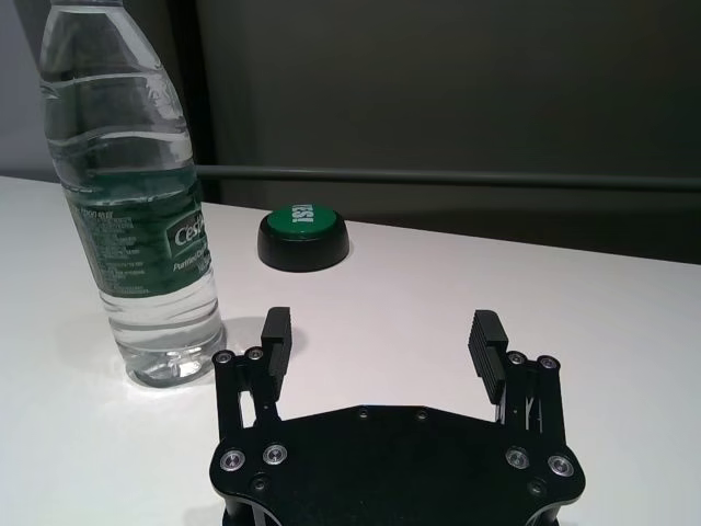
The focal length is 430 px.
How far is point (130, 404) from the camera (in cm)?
25.3
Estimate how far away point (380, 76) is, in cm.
82.3
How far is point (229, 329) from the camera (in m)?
0.32
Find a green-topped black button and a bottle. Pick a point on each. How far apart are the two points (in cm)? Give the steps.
Green-topped black button: pixel (302, 238), depth ≈ 37.2 cm
Bottle: pixel (115, 128), depth ≈ 18.9 cm
Difference across the image ≈ 7.2 cm
Depth difference = 37.2 - 18.9 = 18.3 cm
Total distance = √(difference across the image² + depth difference²) = √(7.2² + 18.3²) = 19.7 cm
